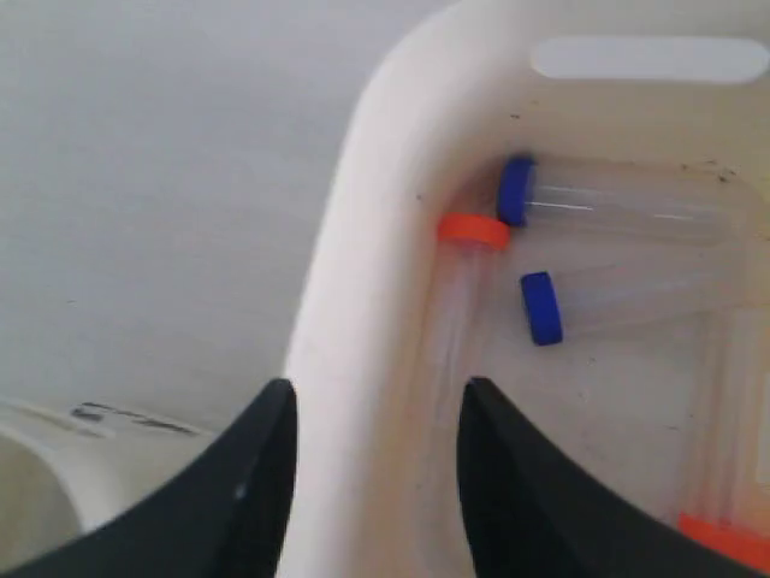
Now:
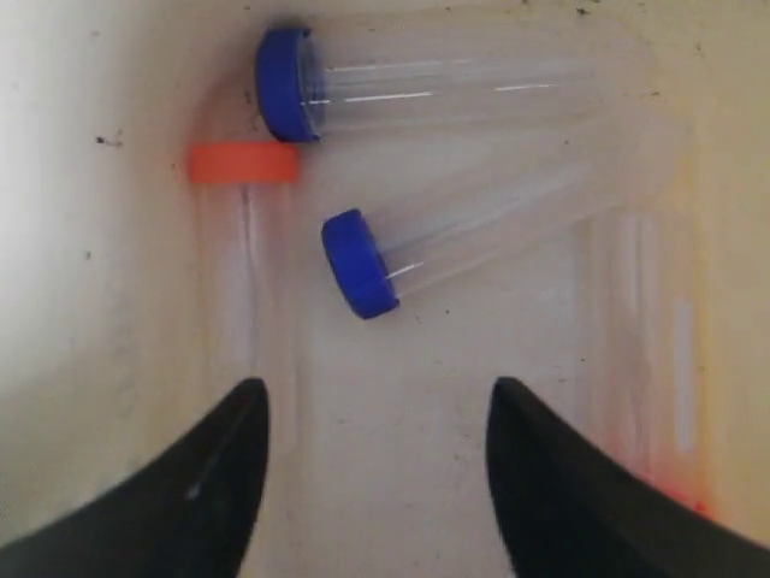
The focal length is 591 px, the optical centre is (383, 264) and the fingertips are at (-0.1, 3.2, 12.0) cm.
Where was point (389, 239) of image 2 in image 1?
[565, 294]
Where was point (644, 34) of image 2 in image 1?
[764, 199]
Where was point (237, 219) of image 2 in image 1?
[461, 264]
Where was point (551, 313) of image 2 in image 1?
[672, 376]
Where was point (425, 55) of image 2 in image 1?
[611, 188]
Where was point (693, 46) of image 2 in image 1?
out of view
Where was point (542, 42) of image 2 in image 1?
[691, 193]
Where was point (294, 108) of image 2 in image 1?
[520, 204]
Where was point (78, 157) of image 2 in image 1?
[395, 203]
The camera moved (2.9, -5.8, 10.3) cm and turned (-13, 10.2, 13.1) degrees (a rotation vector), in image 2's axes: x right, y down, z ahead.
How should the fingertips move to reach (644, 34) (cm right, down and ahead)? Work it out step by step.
Same point in image 1: (764, 199)
Lens distortion: small
Corrected for the turn = (764, 199) rotated by (13, -10.2, -13.1) degrees = (611, -2)
Shift in y = -2 − 34 = -36 px
Pixels from centre = -2 − 264 = -266 px
Depth = (focal length × move down − pixels from centre × move ahead) ÷ shift = (591 × (-5.8) − (-266) × 10.3) ÷ (-36) = (-3427.8 − (-2739.8)) ÷ (-36) = -688 ÷ (-36) = 19.1 cm
Right of the camera = (x − centre x) × depth ÷ focal length = (644 − 383) × 19.1 ÷ 591 = 8.4 cm
Down from the camera = (y − centre y) × depth ÷ focal length = (34 − 264) × 19.1 ÷ 591 = -7.4 cm
Offset = (right, down, depth) − fingertips = (8.4, -7.4, 19.1) − (-0.1, 3.2, 12.0) = (8.5, -10.6, 7.1) cm
Would closing now pinch that exact spot? no
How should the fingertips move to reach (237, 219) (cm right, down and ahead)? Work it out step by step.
Same point in image 1: (461, 264)
Lens distortion: small
Corrected for the turn = (461, 264) rotated by (13, -10.2, -13.1) degrees = (339, 123)
Shift in x = 339 − 237 = 102 px
Pixels from centre = 339 − 383 = -44 px
Depth = (focal length × move right − pixels from centre × move ahead) ÷ shift = (591 × 2.9 − (-44) × 10.3) ÷ 102 = (1713.9 − (-453.2)) ÷ 102 = 2167.1 ÷ 102 = 21.2 cm
Right of the camera = (x − centre x) × depth ÷ focal length = (237 − 383) × 21.2 ÷ 591 = -5.2 cm
Down from the camera = (y − centre y) × depth ÷ focal length = (219 − 264) × 21.2 ÷ 591 = -1.6 cm
Offset = (right, down, depth) − fingertips = (-5.2, -1.6, 21.2) − (-0.1, 3.2, 12.0) = (-5.1, -4.8, 9.2) cm
Would closing now pinch that exact spot? no
